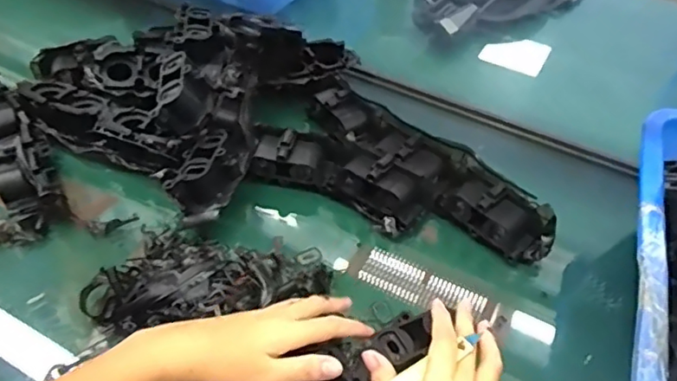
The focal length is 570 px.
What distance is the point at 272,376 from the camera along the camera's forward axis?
381 millimetres

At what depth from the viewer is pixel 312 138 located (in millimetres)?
599

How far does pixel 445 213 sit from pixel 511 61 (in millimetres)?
530

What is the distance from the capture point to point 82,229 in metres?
0.555

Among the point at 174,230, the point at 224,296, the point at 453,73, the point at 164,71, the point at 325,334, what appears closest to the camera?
the point at 325,334

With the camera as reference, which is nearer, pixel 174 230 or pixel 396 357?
pixel 396 357

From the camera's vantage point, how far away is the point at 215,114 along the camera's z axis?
60.0 cm

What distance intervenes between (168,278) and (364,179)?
205 millimetres

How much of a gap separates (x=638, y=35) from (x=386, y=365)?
0.845 meters

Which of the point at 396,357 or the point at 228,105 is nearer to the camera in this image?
the point at 396,357

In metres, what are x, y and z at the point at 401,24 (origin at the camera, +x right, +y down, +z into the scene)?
(0.116, -0.307, 1.043)

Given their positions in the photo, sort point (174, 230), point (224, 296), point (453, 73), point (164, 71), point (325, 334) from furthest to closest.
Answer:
point (453, 73)
point (164, 71)
point (174, 230)
point (224, 296)
point (325, 334)

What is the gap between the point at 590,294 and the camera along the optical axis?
0.634 metres

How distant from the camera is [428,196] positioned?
22.97 inches

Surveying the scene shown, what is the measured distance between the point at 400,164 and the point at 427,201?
0.050 metres

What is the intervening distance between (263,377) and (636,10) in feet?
2.943

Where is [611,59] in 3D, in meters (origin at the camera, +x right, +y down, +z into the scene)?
(0.489, -0.235, 0.998)

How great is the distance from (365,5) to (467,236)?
23.63 inches

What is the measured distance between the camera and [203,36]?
24.84 inches

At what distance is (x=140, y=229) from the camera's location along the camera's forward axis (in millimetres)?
562

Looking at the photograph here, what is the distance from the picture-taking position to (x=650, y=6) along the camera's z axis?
0.929 metres

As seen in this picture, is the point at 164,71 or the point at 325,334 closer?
the point at 325,334

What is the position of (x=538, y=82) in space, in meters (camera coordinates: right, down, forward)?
(0.369, -0.199, 1.037)
